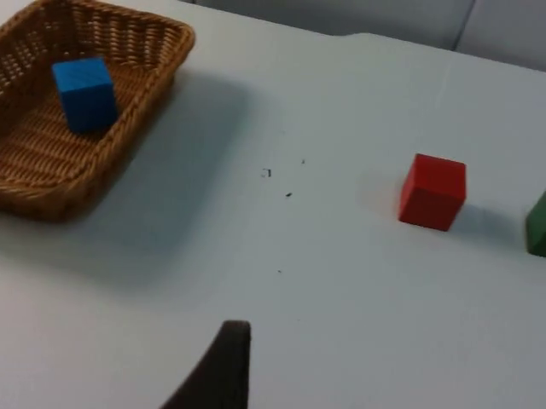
camera-to-point at <479, 192> minus camera-to-red cube at <432, 190>? Answer in cm. Answer: ~8 centimetres.
Which sits further from the lens, the green block at <538, 224> or the point at <445, 127>? Answer: The point at <445, 127>.
Please report the distance between the lens and the point at <84, 181>. Answer in cm. Answer: ~43 centimetres.
quick check: the point at <346, 122> or the point at <140, 210> closer to cam? Answer: The point at <140, 210>.
